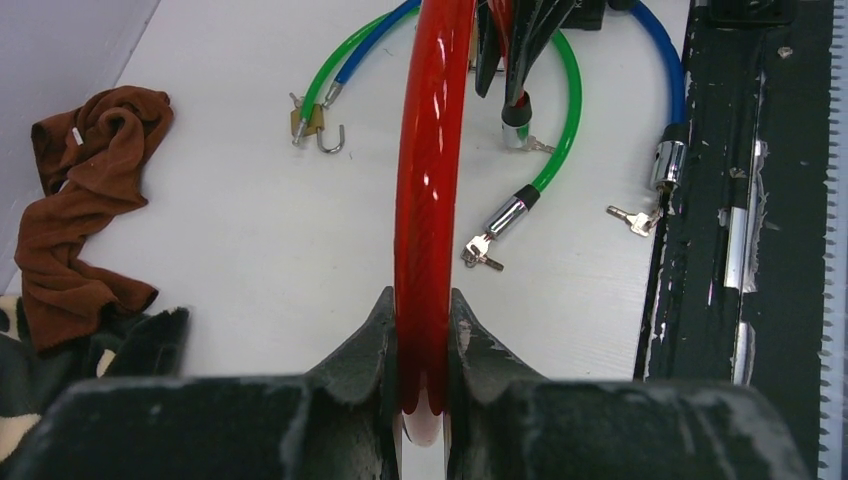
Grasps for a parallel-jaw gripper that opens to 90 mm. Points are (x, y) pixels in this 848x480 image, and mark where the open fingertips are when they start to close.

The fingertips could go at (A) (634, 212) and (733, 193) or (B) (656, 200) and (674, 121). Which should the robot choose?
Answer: B

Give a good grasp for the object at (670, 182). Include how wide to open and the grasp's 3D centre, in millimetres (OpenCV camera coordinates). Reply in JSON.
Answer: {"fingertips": [[642, 155], [696, 165]], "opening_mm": 44, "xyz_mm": [210, -72, 379]}

